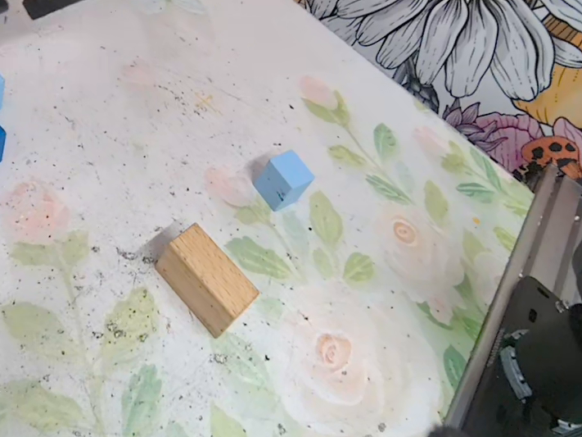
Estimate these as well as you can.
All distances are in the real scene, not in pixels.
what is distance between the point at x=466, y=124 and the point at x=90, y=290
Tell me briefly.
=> Somewhere around 55.3 centimeters.
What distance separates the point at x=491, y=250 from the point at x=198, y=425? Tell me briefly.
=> Best guess: 34.4 centimeters.
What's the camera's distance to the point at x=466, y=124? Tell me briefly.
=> About 74.8 centimeters from the camera.
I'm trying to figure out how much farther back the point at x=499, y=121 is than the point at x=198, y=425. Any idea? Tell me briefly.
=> About 40.0 centimeters further away.
